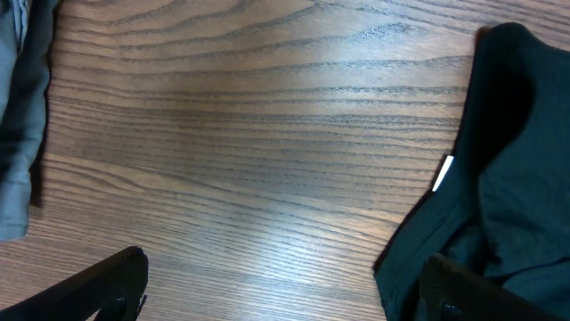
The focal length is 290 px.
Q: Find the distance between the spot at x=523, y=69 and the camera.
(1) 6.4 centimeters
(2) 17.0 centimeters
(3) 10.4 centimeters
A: 2
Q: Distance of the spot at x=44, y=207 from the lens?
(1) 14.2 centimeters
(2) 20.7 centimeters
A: 2
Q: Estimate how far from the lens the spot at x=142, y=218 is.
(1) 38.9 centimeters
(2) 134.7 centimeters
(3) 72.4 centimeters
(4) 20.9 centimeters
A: 4
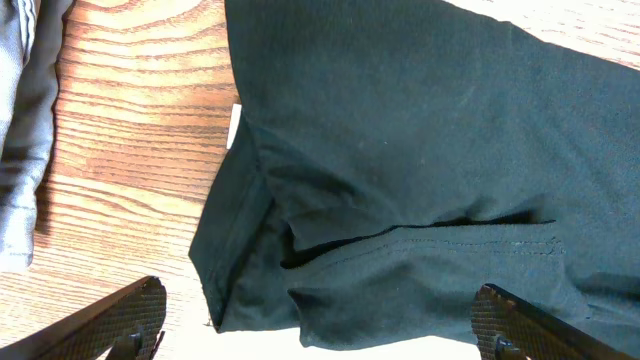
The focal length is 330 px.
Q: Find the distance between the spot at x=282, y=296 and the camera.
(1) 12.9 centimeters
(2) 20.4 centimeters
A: 2
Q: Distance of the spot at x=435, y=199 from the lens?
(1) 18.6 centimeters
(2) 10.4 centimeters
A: 1
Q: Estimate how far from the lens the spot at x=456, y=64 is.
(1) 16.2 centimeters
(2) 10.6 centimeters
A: 1
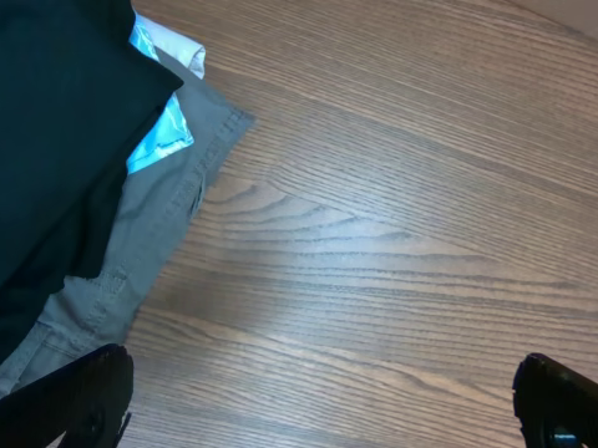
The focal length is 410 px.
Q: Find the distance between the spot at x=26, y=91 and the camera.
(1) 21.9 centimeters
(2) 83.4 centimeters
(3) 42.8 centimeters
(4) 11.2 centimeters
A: 1
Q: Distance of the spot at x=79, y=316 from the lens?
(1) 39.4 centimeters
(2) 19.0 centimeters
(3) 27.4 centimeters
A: 3
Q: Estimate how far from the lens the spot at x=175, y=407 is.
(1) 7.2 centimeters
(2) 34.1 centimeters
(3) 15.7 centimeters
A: 2
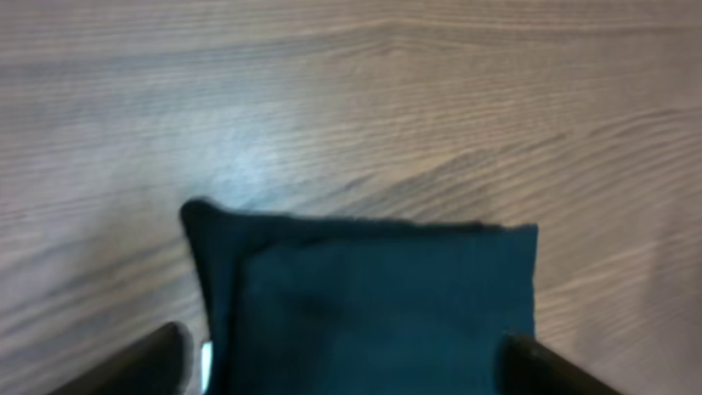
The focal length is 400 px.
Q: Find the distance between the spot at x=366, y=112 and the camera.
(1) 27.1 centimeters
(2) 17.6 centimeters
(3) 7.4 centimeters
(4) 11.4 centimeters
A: 1
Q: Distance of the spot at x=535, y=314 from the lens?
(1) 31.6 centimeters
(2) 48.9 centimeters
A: 1
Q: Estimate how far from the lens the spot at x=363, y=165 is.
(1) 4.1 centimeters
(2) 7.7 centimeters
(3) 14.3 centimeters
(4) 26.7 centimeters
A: 4
